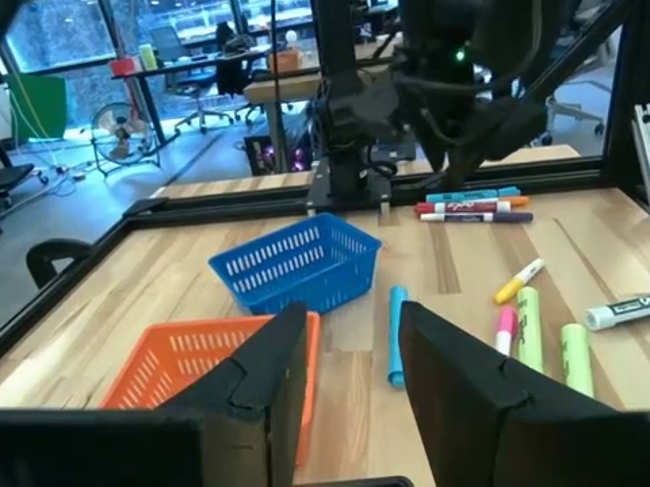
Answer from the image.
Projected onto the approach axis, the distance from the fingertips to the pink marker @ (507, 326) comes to 9.2 in.
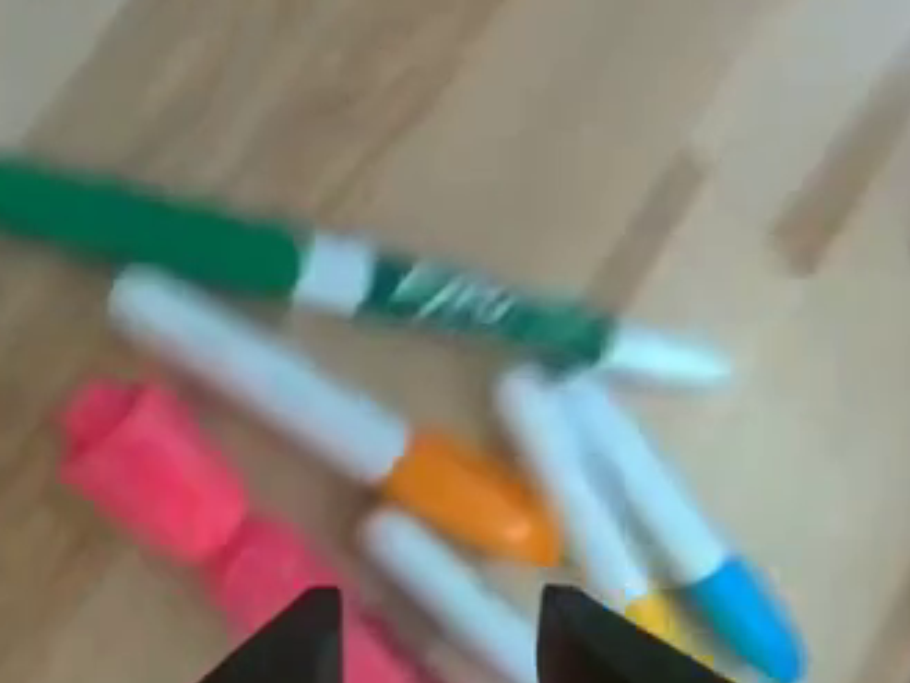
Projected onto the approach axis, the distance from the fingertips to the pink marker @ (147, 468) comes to 0.9 in.
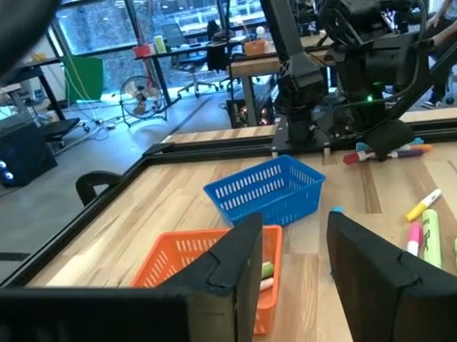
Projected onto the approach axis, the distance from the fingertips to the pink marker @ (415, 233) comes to 9.2 in.
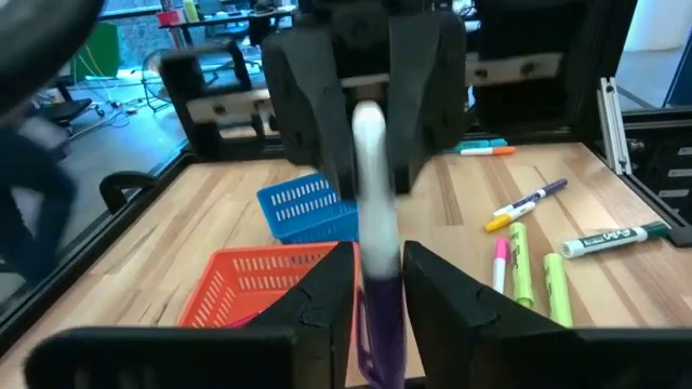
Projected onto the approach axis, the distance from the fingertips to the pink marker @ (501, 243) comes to 10.2 in.
